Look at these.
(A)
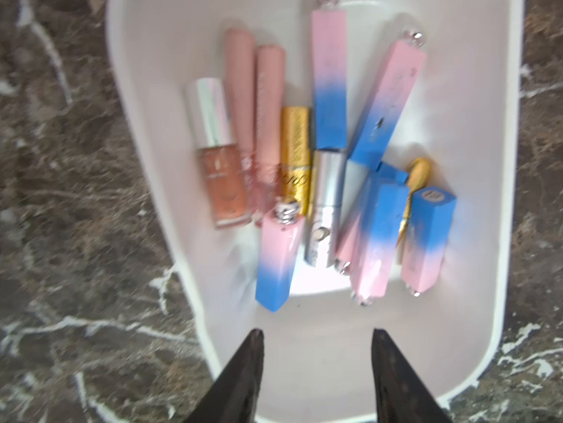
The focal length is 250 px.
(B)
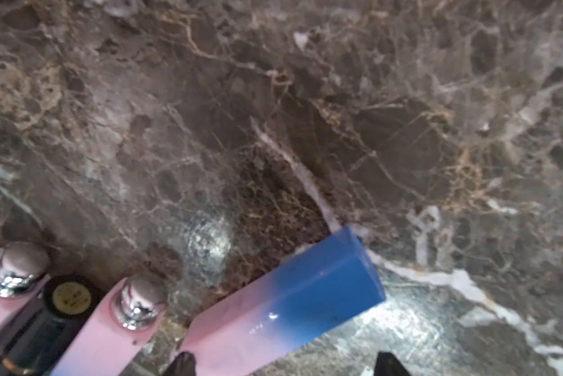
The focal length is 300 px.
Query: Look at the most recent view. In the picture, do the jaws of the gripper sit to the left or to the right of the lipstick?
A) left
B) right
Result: B)
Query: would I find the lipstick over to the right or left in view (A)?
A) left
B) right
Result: B)
